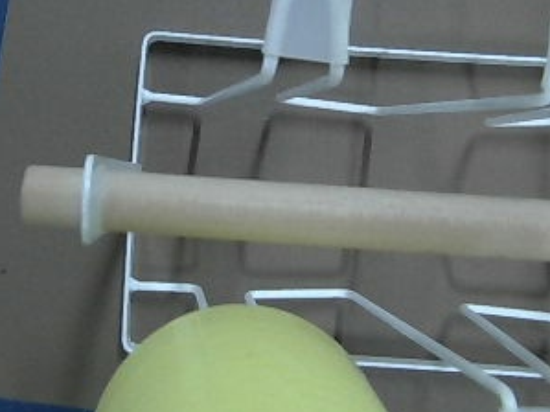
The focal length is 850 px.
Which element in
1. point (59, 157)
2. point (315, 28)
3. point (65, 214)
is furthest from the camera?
point (59, 157)

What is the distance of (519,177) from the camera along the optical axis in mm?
369

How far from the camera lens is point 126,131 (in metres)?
0.355

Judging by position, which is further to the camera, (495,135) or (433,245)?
(495,135)

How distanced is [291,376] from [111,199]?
61 mm

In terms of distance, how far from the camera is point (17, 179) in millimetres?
352

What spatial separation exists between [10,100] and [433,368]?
0.684 ft

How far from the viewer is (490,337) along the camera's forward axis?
1.210ft

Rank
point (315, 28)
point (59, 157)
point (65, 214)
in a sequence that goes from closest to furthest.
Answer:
1. point (65, 214)
2. point (315, 28)
3. point (59, 157)

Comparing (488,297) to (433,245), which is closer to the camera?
(433,245)

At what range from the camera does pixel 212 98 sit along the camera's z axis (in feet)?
1.156

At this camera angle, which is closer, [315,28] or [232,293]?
[315,28]

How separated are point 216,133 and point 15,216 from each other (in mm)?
92

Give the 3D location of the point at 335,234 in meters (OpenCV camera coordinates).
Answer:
(0.013, 0.006, 0.190)

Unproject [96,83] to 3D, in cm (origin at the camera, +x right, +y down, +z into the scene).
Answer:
(-7.6, -5.2, 35.4)

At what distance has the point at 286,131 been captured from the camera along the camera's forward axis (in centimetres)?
36.0

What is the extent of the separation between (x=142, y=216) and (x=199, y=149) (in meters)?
0.174

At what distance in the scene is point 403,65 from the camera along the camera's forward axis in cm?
36.3

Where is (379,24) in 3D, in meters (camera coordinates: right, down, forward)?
(0.045, -0.077, 0.363)

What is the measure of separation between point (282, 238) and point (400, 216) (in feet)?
0.086

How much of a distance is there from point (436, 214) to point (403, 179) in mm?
176

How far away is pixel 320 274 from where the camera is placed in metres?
0.362

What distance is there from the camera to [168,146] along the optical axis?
35.6 cm
